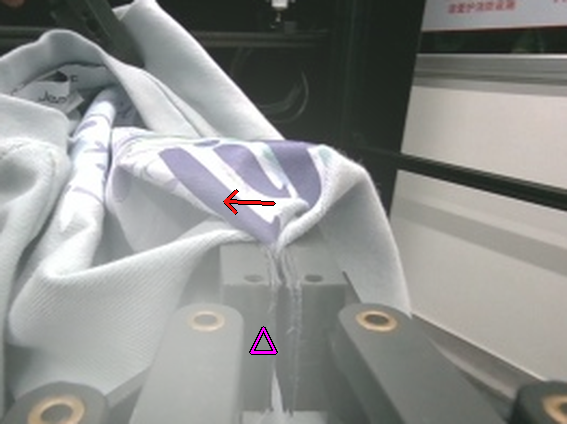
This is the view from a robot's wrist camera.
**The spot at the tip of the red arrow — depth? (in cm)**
9.8

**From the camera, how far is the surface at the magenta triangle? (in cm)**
8.0

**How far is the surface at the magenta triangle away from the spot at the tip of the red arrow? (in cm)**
3.2

